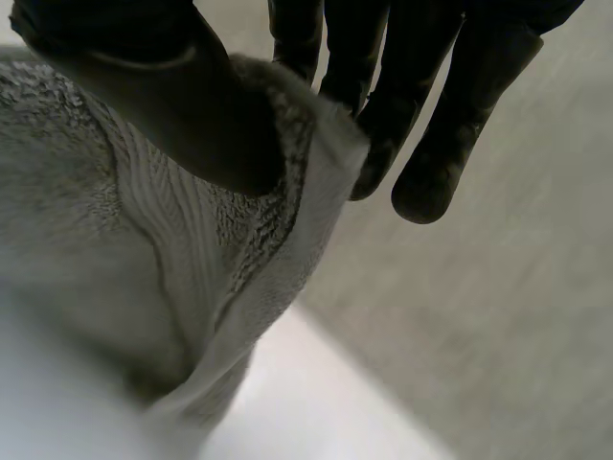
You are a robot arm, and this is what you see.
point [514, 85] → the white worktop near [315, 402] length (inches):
23
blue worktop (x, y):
no blue worktop in view
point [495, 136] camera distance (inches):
23
